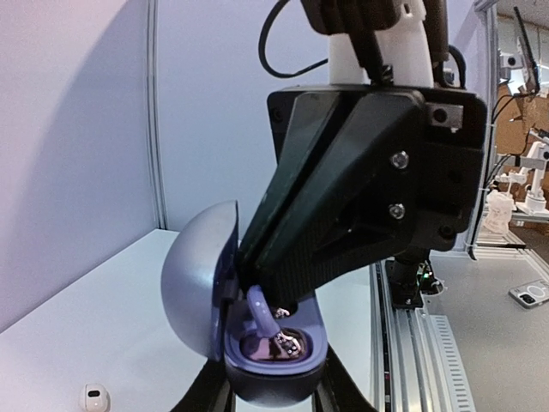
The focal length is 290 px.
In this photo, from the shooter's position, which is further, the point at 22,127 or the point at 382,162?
the point at 22,127

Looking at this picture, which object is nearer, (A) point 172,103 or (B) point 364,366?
(B) point 364,366

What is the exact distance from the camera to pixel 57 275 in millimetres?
570

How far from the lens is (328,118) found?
9.6 cm

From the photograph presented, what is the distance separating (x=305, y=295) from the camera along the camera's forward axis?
8.6cm

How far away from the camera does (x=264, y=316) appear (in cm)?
6.7

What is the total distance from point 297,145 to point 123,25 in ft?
2.941

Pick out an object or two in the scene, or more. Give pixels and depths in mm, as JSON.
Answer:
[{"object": "lavender charging case", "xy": [279, 371], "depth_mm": 57}, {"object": "white earbud", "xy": [94, 397], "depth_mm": 297}, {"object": "lavender earbud", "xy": [262, 317], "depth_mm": 67}]

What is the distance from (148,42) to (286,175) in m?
0.970

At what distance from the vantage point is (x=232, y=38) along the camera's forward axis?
758 mm

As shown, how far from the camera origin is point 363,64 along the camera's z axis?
0.367ft

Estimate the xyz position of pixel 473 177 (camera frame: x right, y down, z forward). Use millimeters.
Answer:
(80, -10, 96)

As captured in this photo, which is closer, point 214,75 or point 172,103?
point 214,75

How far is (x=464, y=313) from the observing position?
0.495m

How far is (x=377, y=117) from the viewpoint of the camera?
8.6 cm

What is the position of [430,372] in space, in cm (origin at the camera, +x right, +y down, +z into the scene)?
(25.5, 27.4, 36.9)

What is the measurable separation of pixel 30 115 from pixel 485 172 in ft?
3.737

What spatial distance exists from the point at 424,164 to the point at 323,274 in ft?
0.197
